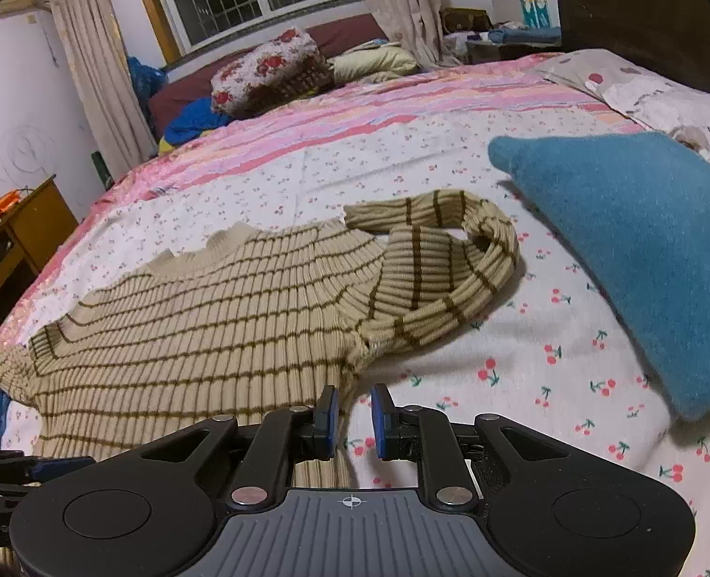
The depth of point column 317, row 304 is 25 cm.
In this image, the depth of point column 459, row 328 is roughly 21 cm.
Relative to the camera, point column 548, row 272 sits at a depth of 24 cm.
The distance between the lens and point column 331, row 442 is 9 cm.
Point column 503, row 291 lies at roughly 23 cm from the camera.
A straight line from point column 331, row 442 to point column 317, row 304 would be 17 cm long.
